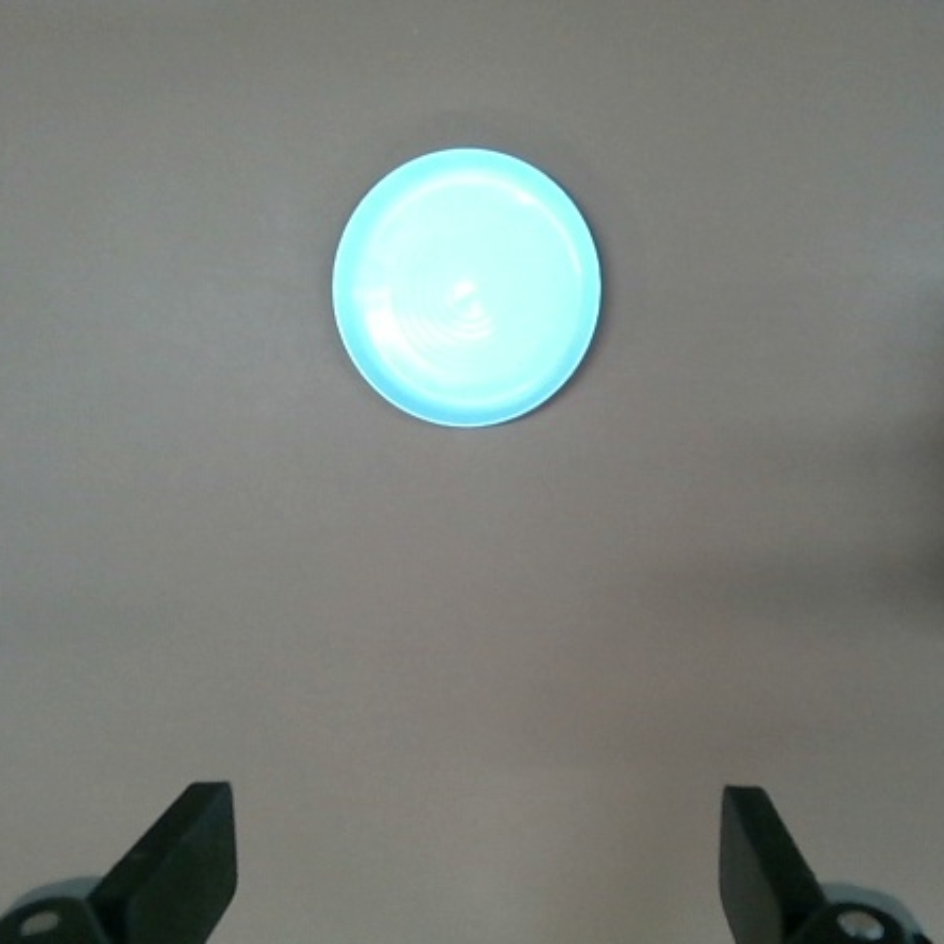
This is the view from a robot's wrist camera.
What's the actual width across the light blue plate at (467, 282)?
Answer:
Around 18.4 cm.
